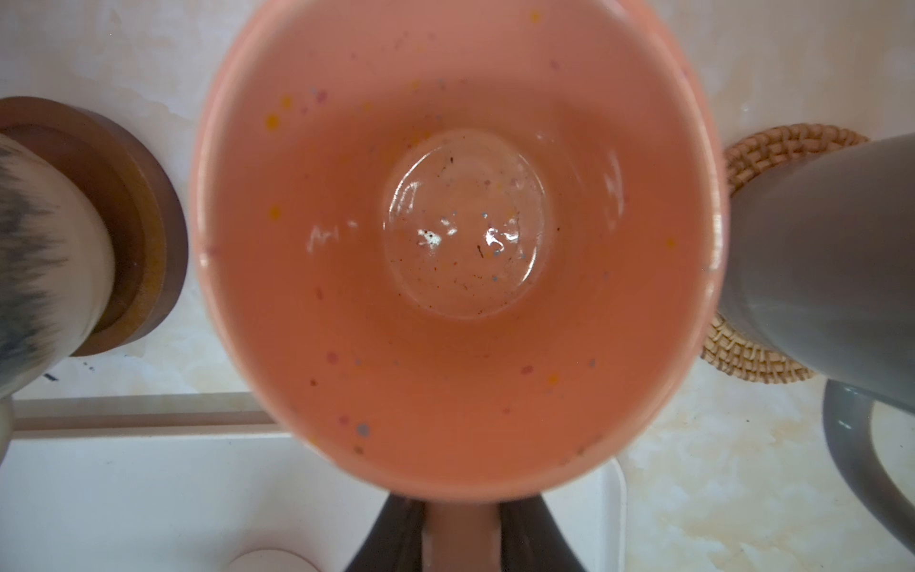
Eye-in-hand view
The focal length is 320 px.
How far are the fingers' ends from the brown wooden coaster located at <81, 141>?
approximately 7.8 inches
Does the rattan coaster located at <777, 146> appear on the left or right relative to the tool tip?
right
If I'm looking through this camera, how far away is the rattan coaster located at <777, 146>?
approximately 5.3 inches
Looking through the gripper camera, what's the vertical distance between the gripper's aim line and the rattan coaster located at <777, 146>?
up by 2.8 inches
